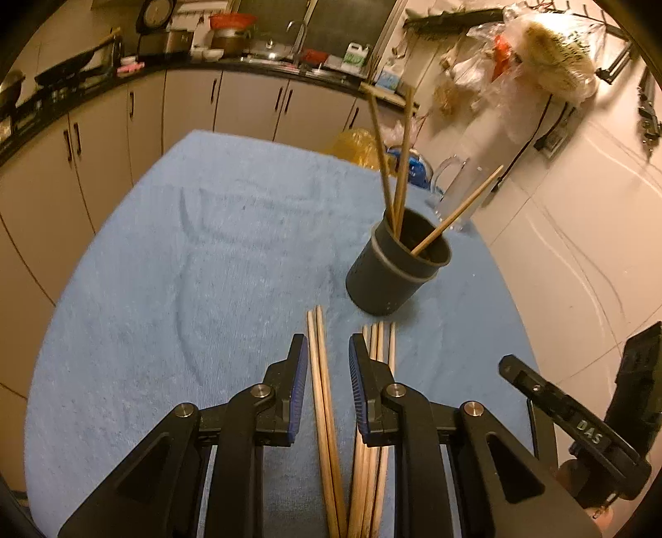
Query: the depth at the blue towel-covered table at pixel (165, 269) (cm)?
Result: ~23.0 centimeters.
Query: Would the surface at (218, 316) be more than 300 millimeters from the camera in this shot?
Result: Nope.
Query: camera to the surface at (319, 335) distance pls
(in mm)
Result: ~243 millimeters.
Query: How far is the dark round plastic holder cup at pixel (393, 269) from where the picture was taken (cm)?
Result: ~23.1 centimeters.
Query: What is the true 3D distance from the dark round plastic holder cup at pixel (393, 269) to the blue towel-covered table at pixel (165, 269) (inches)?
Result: ~9.1 inches.
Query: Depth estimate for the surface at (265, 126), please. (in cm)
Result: ~122.3 centimeters.
